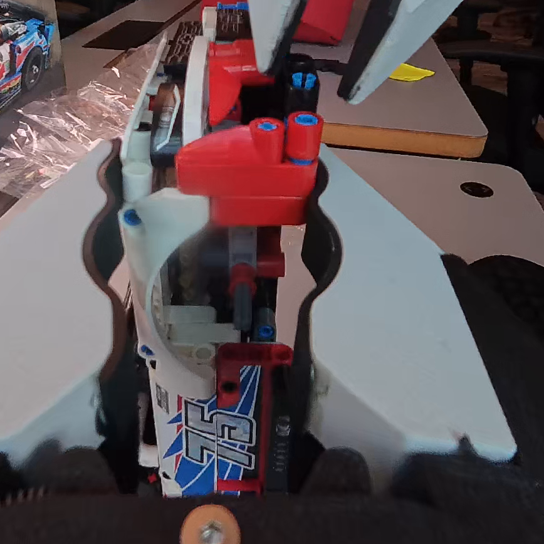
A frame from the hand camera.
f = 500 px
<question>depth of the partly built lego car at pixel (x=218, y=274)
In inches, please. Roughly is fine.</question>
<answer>The partly built lego car at pixel (x=218, y=274) lies at roughly 5 in from the camera.</answer>
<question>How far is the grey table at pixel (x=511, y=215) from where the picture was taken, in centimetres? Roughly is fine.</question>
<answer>In this image, the depth of the grey table at pixel (x=511, y=215) is roughly 58 cm.</answer>
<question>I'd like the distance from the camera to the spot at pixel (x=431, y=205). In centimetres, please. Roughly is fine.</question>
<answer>The spot at pixel (x=431, y=205) is at a depth of 59 cm.</answer>
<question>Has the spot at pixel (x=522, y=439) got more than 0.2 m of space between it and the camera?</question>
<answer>No</answer>
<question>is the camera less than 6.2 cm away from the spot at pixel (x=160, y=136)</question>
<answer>No</answer>
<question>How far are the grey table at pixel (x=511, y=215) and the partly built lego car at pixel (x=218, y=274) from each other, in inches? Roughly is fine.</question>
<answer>Straight-line distance, the grey table at pixel (x=511, y=215) to the partly built lego car at pixel (x=218, y=274): 21 in.</answer>
